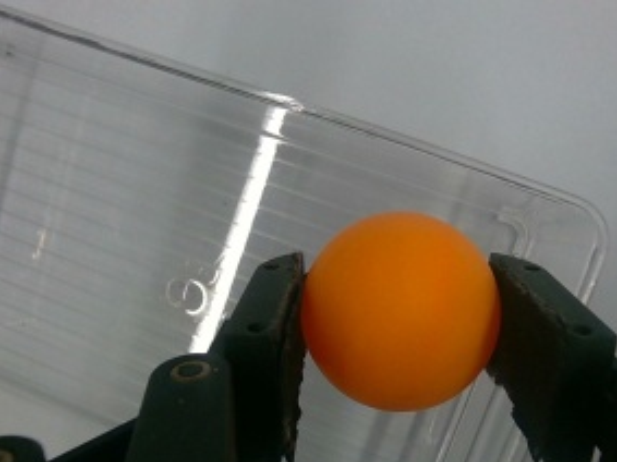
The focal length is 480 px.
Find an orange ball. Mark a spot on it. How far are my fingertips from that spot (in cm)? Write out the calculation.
Where the fingertips would meet: at (395, 293), depth ~ 11.4 cm
Orange ball: at (402, 299), depth ~ 7.5 cm
Forward = object depth - fingertip depth = 7.5 - 11.4 = -3.9 cm
Right of the fingertips ~ -0.2 cm
Down from the fingertips ~ -0.1 cm
Straight-line distance = sqrt(forward**2 + right**2 + down**2) = sqrt((-3.9)**2 + (-0.2)**2 + (-0.1)**2) = 3.9 cm
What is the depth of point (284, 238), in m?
0.205
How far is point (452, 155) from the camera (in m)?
0.193
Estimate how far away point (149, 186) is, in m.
0.213
